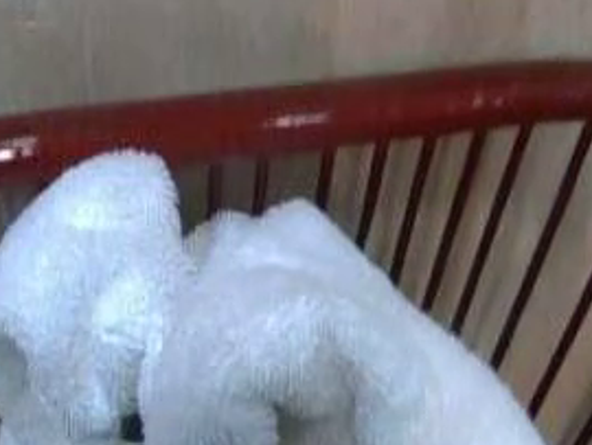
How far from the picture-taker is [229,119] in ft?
0.686

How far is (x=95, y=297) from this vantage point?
0.605 feet

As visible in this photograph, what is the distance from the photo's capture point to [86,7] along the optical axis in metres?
0.196

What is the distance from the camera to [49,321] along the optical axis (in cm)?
18.1

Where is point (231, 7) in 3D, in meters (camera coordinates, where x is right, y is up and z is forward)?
(-0.020, 0.048, 0.208)

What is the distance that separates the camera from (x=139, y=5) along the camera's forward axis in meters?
0.201

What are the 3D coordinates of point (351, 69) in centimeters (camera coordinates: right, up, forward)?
(1.6, 3.6, 22.9)

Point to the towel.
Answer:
(321, 321)

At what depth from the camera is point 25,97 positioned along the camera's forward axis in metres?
0.206

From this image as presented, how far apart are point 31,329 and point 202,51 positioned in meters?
0.080

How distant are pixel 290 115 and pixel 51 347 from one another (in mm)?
85

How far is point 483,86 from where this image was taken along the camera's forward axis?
0.230m

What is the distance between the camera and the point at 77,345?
18.5 centimetres
